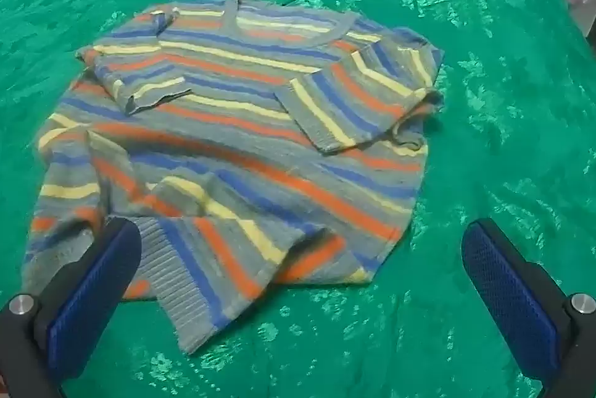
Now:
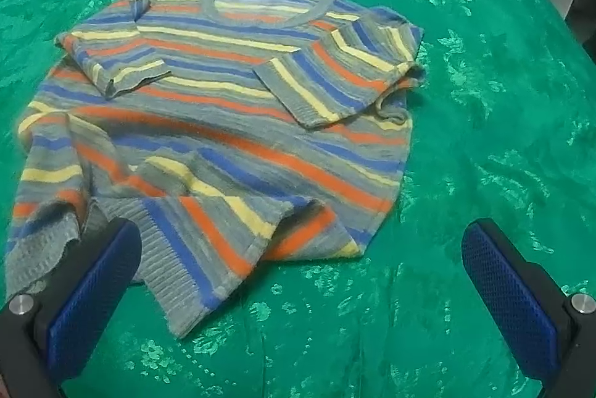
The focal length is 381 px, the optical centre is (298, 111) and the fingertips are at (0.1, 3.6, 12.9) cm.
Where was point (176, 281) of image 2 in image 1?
[188, 299]
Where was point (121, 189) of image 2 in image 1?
[138, 208]
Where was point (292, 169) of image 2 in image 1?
[306, 194]
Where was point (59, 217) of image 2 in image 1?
[76, 233]
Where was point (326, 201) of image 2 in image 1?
[337, 228]
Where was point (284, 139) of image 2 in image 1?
[300, 164]
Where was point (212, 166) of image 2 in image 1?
[228, 188]
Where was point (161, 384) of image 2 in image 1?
[168, 395]
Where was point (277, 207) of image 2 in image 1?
[289, 234]
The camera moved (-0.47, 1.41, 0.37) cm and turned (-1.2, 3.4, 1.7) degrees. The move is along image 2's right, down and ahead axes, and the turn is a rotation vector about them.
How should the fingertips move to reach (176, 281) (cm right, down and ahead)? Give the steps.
In image 1: (188, 299)
Lens distortion: too large to triangulate
Estimated depth ≈ 22.4 cm
Right of the camera ≈ -8.0 cm
Down from the camera ≈ 11.2 cm
From the fingertips = (right, down, depth) - fingertips = (-8.0, 11.2, 22.4) - (0.1, 3.6, 12.9) = (-8.1, 7.6, 9.5) cm
Between the fingers? no
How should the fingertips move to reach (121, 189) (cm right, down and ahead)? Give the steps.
In image 1: (138, 208)
Lens distortion: too large to triangulate
Estimated depth ≈ 24.8 cm
Right of the camera ≈ -12.7 cm
Down from the camera ≈ 5.6 cm
From the fingertips = (right, down, depth) - fingertips = (-12.7, 5.6, 24.8) - (0.1, 3.6, 12.9) = (-12.8, 2.0, 11.9) cm
Between the fingers? no
